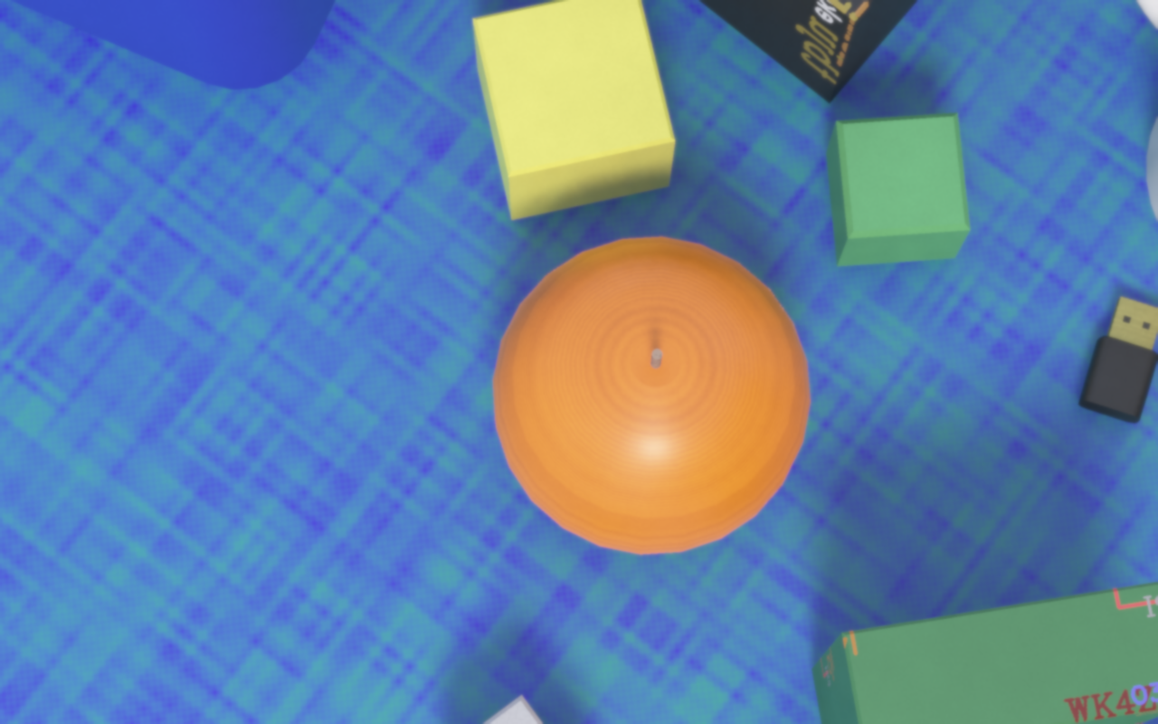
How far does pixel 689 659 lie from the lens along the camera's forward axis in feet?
2.32

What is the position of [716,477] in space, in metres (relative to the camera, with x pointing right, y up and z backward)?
(0.033, -0.028, -0.654)

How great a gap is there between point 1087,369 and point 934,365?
0.132 feet

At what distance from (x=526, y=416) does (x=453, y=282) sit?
78mm

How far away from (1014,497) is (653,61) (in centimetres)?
14.8

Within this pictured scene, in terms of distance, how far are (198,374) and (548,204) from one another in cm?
10.2

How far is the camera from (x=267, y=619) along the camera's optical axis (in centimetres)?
70.9

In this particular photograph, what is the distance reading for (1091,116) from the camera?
2.424 ft

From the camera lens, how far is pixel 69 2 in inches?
28.34

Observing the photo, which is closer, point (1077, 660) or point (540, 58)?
point (1077, 660)

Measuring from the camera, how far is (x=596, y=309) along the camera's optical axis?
0.66 metres

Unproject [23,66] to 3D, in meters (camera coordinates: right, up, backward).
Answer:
(-0.150, 0.080, -0.740)

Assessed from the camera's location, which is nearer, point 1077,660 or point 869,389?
point 1077,660

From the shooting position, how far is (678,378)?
64.8 cm

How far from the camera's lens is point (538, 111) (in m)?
0.69

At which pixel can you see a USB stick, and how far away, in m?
(1123, 363), 0.715 m

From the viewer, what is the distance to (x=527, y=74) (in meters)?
0.70
